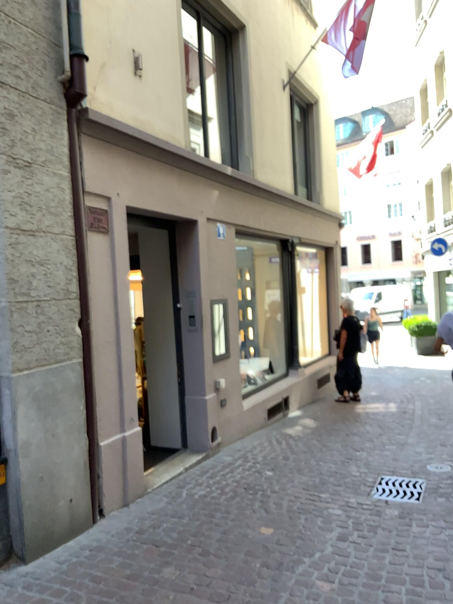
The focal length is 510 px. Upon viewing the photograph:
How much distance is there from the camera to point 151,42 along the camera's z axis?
4.43m

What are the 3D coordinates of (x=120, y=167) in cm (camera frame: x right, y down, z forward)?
(-83, -103, 395)

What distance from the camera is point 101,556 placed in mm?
2994

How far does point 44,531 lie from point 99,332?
130 centimetres

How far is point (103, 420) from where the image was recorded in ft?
12.1

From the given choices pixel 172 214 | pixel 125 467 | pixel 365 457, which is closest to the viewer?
pixel 125 467

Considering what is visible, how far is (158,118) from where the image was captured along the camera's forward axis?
4.50m

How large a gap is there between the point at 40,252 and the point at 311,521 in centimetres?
252

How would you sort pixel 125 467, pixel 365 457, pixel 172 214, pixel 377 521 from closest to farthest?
pixel 377 521, pixel 125 467, pixel 172 214, pixel 365 457

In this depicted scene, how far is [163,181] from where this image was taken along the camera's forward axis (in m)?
4.48

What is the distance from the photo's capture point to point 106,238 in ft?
12.3

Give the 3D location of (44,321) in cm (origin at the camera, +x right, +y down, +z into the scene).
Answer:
(-112, 13, 313)

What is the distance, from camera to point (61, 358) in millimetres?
3258

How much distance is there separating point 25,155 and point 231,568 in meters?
2.68

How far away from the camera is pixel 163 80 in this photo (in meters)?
4.60

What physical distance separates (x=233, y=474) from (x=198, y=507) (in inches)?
32.0

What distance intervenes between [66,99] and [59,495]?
2.57 metres

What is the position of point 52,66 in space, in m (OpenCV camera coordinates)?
(-1.14, -1.52, 3.31)

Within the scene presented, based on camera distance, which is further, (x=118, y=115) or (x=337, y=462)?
(x=337, y=462)

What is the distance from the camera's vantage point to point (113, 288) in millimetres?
3785

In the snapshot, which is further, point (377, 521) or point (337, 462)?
point (337, 462)

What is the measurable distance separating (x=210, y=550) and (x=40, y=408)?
1.34m
